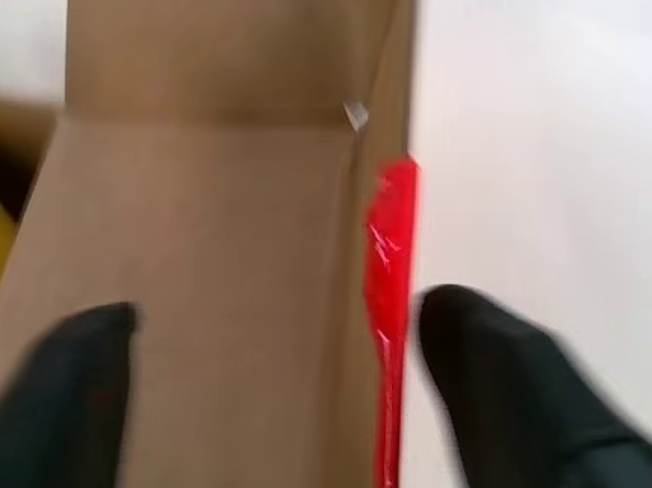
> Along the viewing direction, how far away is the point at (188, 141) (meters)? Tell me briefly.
Close to 0.201 metres.
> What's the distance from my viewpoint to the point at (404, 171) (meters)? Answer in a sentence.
It's about 0.094 metres away.
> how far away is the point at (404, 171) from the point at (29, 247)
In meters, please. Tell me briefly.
roughly 0.132 metres
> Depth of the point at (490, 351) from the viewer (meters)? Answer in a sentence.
I'd estimate 0.082 metres.
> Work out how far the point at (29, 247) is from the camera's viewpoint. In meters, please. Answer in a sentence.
It's about 0.175 metres away.
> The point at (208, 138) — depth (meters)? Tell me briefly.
Somewhere near 0.202 metres.
